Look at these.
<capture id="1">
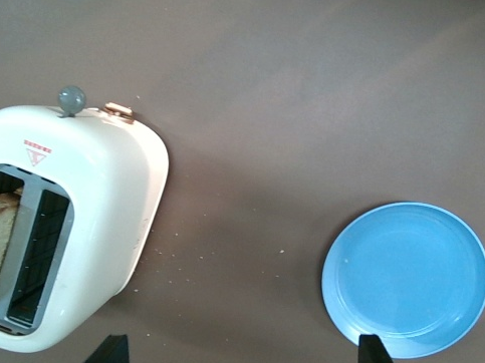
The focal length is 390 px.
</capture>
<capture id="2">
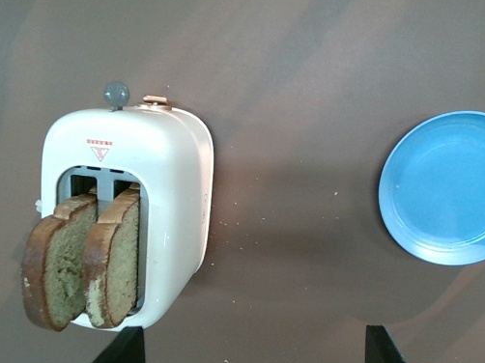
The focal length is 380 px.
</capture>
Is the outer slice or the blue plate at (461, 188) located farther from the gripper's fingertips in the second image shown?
The blue plate
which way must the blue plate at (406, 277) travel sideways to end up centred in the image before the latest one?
Left
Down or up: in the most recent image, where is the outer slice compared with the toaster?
Down
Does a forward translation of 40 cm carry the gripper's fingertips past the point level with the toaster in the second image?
Yes
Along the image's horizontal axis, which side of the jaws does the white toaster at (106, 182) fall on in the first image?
Left
